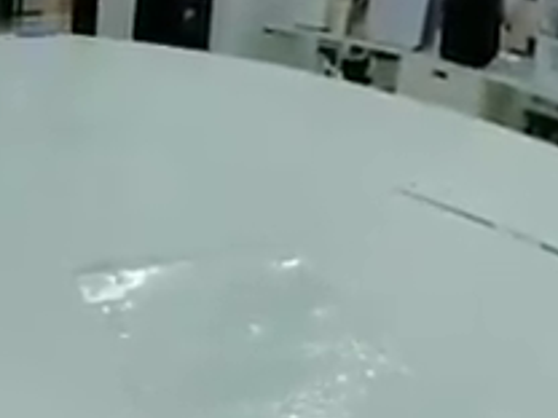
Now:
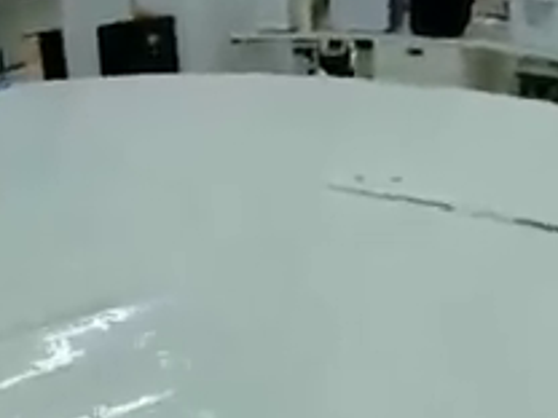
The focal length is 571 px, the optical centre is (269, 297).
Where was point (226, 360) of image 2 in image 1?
[347, 307]
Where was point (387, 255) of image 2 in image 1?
[450, 253]
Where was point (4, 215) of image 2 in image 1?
[105, 158]
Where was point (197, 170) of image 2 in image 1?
[277, 152]
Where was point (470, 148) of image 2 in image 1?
[504, 178]
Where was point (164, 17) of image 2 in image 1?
out of view
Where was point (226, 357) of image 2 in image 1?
[347, 305]
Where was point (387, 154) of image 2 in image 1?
[436, 170]
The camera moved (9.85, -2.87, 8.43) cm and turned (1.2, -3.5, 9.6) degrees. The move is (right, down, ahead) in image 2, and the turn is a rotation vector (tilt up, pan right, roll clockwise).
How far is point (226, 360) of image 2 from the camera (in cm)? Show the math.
In image 1: (347, 307)
Lens distortion: small
With the camera's turn undone = (347, 307) rotated by (-1.2, 3.5, -9.6) degrees = (384, 303)
Parallax in x = 384 - 226 = 158 px
Pixels from centre = 384 - 269 = 115 px
Depth = (focal length * move right - pixels from centre * move ahead) / parallax = (571 * 9.85 - 115 * 8.43) / 158 = (5624.35 - 969.45) / 158 = 4654.9 / 158 = 29.5 cm
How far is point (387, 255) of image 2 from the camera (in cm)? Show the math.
In image 1: (450, 253)
Lens distortion: too large to triangulate
Estimated depth ~ 39.0 cm
